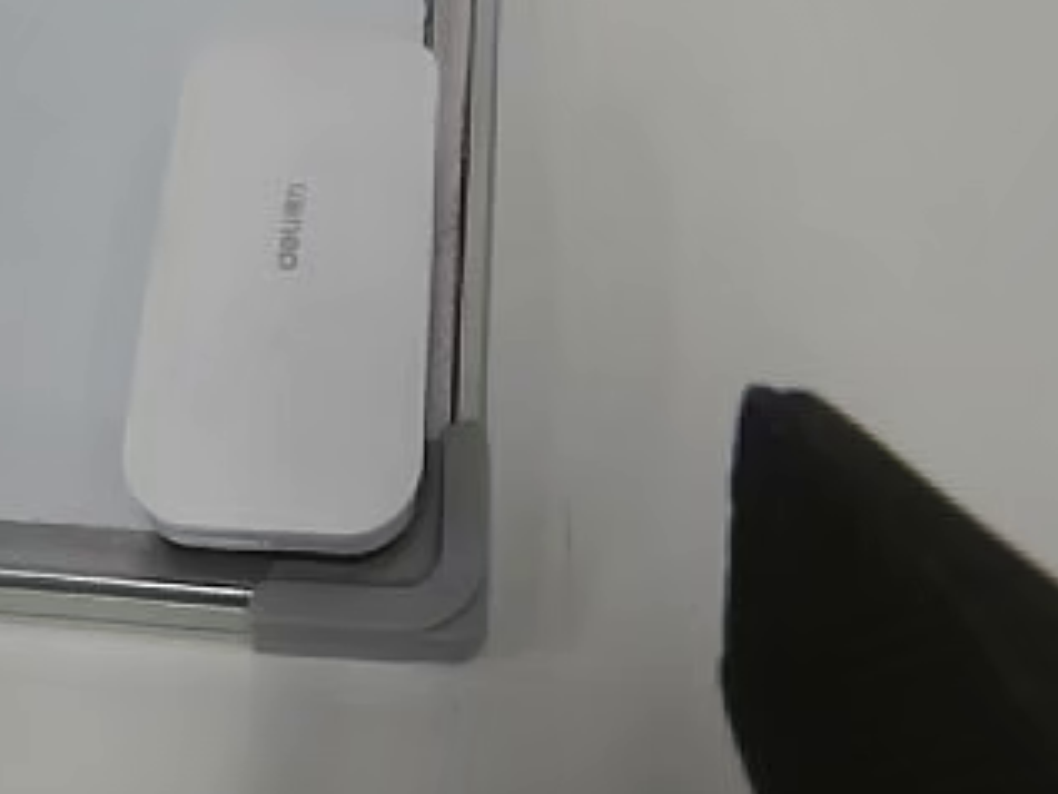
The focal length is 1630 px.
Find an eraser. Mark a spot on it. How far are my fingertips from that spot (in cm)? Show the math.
Where the fingertips would meet: pixel (308, 512), depth ~ 12.1 cm
Eraser: pixel (288, 285), depth ~ 36.0 cm
Ahead = object depth - fingertip depth = 36.0 - 12.1 = 23.9 cm
Right of the fingertips ~ -0.7 cm
Down from the fingertips ~ 0.0 cm
Distance = sqrt(ahead**2 + right**2 + down**2) = sqrt(23.9**2 + (-0.7)**2 + 0.0**2) = 23.9 cm
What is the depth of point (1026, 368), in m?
0.362
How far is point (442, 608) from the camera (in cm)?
32.0
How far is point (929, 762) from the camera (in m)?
0.090
